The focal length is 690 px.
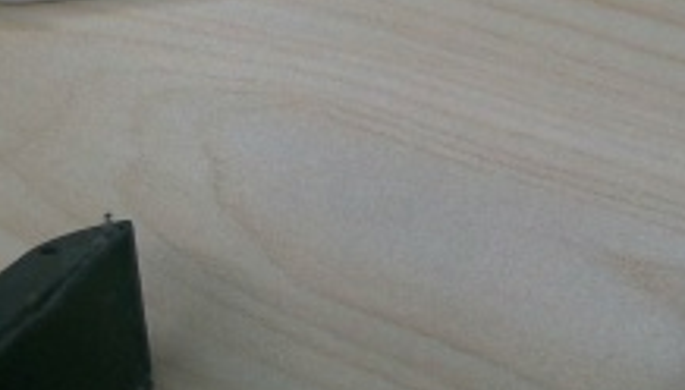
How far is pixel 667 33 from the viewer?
0.121m

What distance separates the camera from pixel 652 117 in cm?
11.2

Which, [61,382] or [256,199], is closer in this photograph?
[61,382]

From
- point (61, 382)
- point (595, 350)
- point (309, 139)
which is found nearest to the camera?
point (61, 382)

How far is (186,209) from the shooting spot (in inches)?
4.39

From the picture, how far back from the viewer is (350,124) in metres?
0.117

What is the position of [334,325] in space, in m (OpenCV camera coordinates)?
(-0.001, 0.019, 0.100)

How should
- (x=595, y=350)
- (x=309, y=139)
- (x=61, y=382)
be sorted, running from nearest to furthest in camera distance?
1. (x=61, y=382)
2. (x=595, y=350)
3. (x=309, y=139)

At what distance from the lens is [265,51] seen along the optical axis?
0.125 meters

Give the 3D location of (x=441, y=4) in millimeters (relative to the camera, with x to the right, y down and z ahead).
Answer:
(19, -36, 128)

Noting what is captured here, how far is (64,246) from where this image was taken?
76 millimetres

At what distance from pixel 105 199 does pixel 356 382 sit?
51mm

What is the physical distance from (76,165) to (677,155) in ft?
0.326

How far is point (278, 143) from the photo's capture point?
11.6cm

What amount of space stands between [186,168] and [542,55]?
2.55 inches

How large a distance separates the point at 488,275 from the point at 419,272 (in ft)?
0.034

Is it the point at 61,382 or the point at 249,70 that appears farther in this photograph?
the point at 249,70

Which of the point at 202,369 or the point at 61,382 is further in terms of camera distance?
the point at 202,369

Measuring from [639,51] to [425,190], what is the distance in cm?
4.8

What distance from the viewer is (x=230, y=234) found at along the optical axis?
109 mm

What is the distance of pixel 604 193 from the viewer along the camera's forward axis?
10.7 centimetres

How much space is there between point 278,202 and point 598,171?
5.2cm

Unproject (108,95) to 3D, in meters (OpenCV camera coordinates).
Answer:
(-0.040, -0.017, 0.124)
